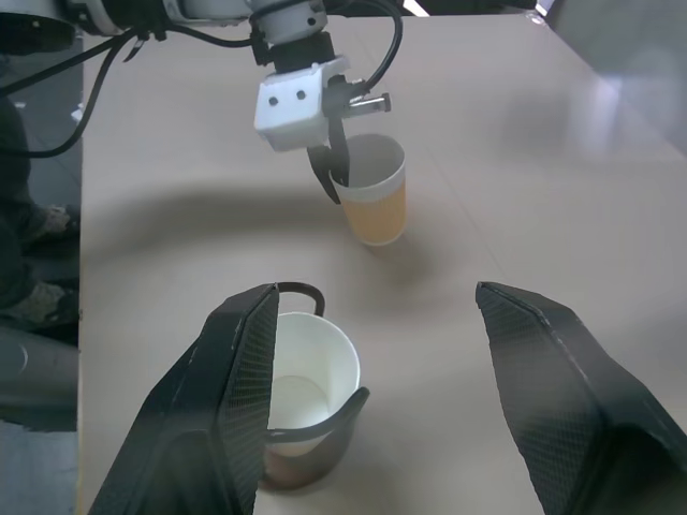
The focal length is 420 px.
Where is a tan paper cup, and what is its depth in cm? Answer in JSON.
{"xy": [375, 196], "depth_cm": 35.3}
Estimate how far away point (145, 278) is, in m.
0.378
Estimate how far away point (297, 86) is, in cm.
28.0
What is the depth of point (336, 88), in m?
0.285
